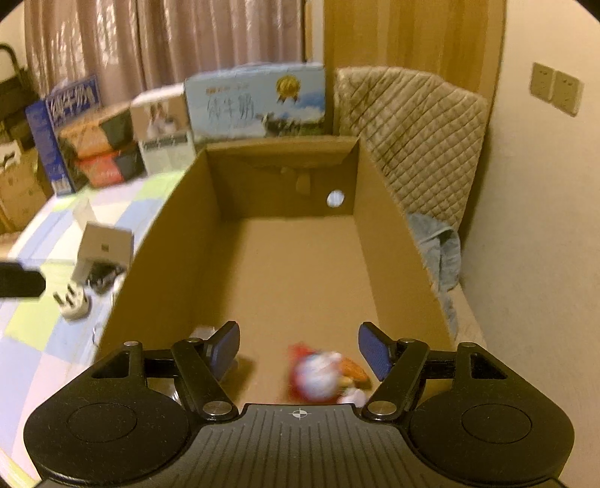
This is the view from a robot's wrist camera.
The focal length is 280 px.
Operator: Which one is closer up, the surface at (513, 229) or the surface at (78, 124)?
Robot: The surface at (78, 124) is closest.
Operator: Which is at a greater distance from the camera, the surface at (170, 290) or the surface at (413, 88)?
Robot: That's the surface at (413, 88).
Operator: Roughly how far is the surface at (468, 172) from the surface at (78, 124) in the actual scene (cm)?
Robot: The distance is about 101.9 cm.
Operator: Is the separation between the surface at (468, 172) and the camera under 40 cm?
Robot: No
